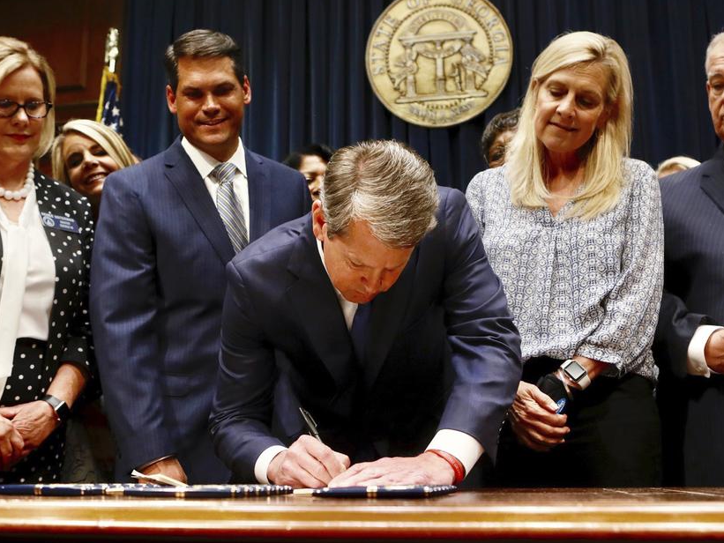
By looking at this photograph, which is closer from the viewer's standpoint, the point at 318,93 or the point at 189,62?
the point at 189,62

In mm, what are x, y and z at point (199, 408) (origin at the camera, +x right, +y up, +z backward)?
(-423, -358, -2251)

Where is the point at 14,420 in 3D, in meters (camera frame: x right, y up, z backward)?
(-0.88, -0.38, -2.21)

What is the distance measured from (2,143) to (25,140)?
2.3 inches

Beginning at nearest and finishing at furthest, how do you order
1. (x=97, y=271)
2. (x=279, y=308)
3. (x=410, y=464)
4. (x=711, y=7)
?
(x=410, y=464), (x=279, y=308), (x=97, y=271), (x=711, y=7)

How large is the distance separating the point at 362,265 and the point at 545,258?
27.3 inches

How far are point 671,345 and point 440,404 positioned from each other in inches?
27.4

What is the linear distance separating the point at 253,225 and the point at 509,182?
72cm

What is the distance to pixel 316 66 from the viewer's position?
16.5 feet

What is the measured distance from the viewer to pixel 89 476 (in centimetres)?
264

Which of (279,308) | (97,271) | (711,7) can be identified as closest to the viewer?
(279,308)

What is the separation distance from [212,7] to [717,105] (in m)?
3.52

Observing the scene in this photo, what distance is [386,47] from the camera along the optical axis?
16.1 ft

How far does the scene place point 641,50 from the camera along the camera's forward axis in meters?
4.53

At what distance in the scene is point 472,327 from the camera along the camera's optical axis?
6.13ft

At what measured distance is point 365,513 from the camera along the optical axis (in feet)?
3.12

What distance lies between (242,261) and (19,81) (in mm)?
1012

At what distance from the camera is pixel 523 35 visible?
15.5 ft

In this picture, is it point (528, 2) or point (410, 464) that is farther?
point (528, 2)

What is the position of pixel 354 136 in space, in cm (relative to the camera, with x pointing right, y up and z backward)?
(-4, 77, -490)

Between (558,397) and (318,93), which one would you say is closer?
(558,397)

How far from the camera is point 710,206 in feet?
7.77

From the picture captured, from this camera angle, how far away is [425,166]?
5.62 ft
